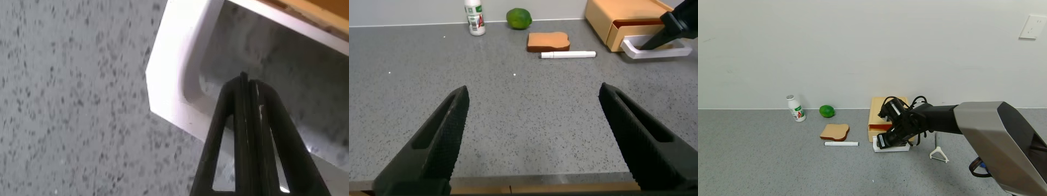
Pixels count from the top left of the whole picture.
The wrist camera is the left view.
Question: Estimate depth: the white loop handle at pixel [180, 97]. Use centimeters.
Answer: About 14.0 centimeters from the camera.

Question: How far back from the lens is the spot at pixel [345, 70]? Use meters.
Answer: Maybe 0.127 meters.

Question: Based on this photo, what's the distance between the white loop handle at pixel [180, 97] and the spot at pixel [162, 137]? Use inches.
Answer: Somewhere around 1.6 inches.

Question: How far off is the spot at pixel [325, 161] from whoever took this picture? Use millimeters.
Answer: Its depth is about 135 millimeters.

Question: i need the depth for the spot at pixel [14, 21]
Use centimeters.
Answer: Estimated at 20.2 centimeters.

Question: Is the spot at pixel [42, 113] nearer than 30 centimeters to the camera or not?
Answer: yes

